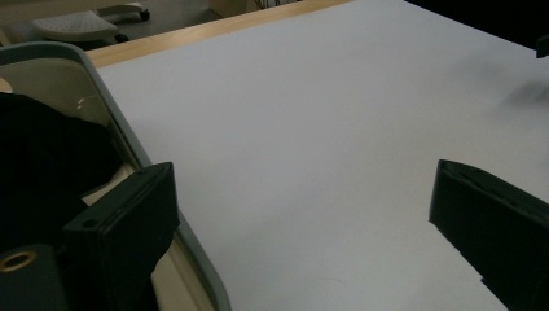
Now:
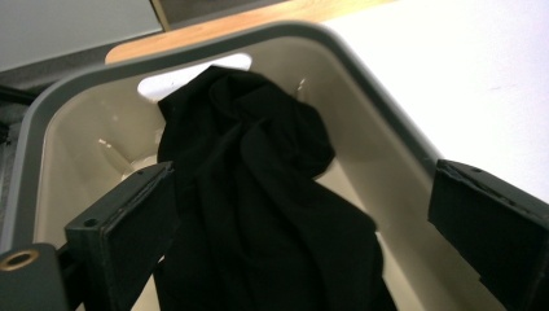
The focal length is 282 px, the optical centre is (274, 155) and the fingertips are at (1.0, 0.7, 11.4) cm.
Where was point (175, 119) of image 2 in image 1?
out of view
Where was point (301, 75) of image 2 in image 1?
[76, 95]
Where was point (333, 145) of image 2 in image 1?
[119, 155]
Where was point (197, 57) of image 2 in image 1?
out of view
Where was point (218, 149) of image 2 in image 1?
out of view
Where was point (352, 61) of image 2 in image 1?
[91, 74]
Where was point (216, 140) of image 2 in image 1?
out of view
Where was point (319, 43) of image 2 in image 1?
[75, 62]
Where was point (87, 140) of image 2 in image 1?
out of view
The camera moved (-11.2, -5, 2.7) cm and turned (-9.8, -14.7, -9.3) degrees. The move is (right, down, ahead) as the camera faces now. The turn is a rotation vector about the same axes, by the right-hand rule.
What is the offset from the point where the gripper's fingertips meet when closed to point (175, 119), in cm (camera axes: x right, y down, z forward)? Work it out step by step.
Match in image 1: out of view, so can't triangulate
Depth by eye ≈ 19.6 cm
Right of the camera = (x - centre x) * depth / focal length = (175 - 274) * 19.6 / 282 = -6.9 cm
Down from the camera = (y - centre y) * depth / focal length = (119 - 155) * 19.6 / 282 = -2.5 cm
Offset = (right, down, depth) - fingertips = (-6.9, -2.5, 19.6) - (1.0, 0.7, 11.4) = (-7.9, -3.2, 8.2) cm
Between the fingers? no
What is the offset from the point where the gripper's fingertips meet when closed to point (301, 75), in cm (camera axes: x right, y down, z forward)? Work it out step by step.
Match in image 1: (76, 95)
Lens distortion: small
Corrected for the turn = (76, 95) rotated by (9.8, 14.7, 9.3) degrees = (176, 29)
Disparity in x = 176 - 301 = -125 px
Pixels from centre = 176 - 274 = -98 px
Depth = (focal length * move right - pixels from centre * move ahead) / disparity = (282 * (-11.2) - (-98) * 2.7) / (-125) = (-3158.4 - (-264.6)) / (-125) = -2893.8 / (-125) = 23.2 cm
Right of the camera = (x - centre x) * depth / focal length = (301 - 274) * 23.2 / 282 = 2.2 cm
Down from the camera = (y - centre y) * depth / focal length = (75 - 155) * 23.2 / 282 = -6.6 cm
Offset = (right, down, depth) - fingertips = (2.2, -6.6, 23.2) - (1.0, 0.7, 11.4) = (1.2, -7.3, 11.8) cm
Between the fingers? no
